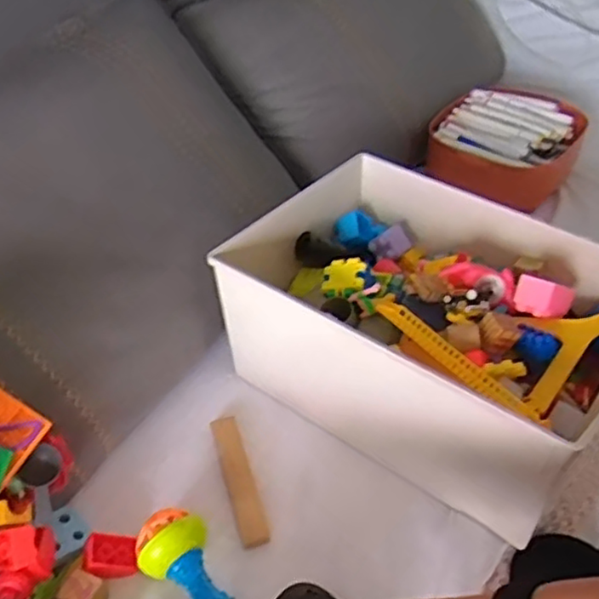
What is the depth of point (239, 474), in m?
0.669
